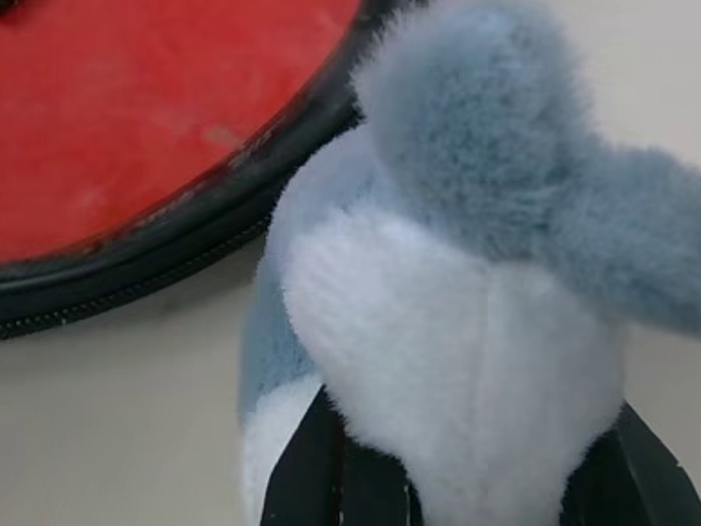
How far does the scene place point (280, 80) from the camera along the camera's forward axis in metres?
0.160

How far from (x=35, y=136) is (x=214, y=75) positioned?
40mm

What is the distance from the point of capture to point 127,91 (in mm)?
155

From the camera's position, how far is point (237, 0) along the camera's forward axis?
0.547 ft

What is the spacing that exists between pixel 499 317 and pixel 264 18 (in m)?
0.127

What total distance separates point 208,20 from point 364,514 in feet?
0.439

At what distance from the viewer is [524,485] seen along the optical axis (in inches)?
2.43

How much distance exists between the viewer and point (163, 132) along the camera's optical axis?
0.152 meters

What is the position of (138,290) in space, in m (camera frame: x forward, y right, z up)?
(0.147, -0.044, -0.006)

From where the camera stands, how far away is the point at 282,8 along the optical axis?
167 millimetres

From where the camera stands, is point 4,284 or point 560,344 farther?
point 4,284

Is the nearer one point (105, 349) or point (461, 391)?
point (461, 391)

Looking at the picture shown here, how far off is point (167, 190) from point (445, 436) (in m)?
0.103

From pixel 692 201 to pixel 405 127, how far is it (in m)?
0.023

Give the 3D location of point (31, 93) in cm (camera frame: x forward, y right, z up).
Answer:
(15.3, -6.8, 3.6)

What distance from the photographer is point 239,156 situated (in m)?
0.151

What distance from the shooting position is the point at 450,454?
6.1cm

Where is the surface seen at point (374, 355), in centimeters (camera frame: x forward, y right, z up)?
(6.2, 0.2, -0.8)

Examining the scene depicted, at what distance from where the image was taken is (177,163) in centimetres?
15.0

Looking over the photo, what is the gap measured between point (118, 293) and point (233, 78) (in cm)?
5.3

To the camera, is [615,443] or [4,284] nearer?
[615,443]
